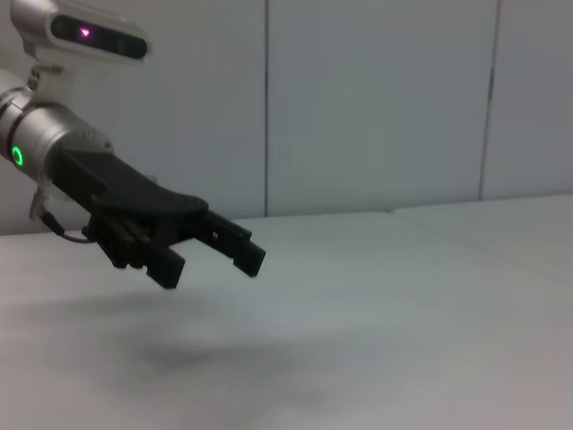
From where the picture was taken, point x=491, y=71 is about 38.2 inches away.
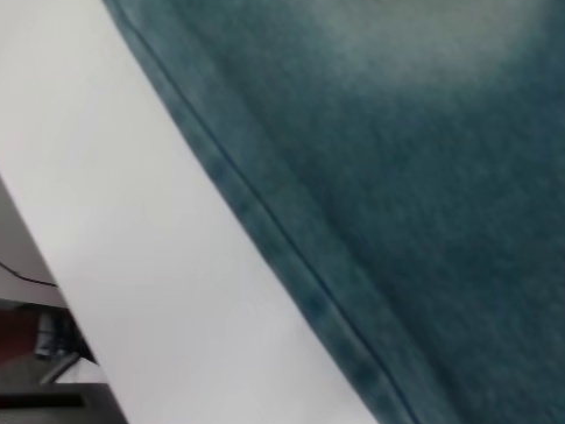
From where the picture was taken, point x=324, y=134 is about 10.2 inches away.
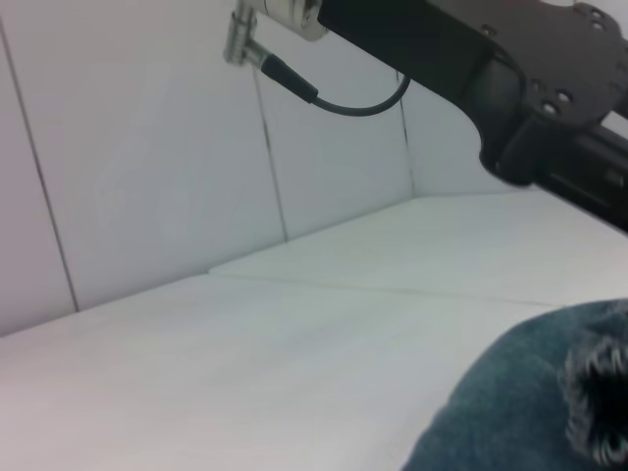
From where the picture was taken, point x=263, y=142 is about 41.3 inches away.
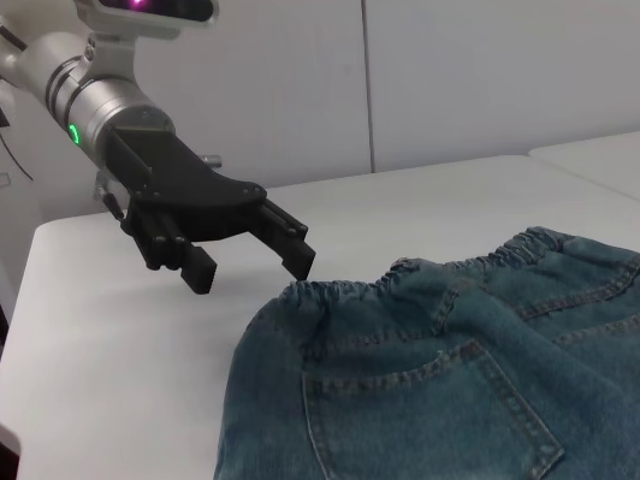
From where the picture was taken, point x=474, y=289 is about 19.5 inches away.
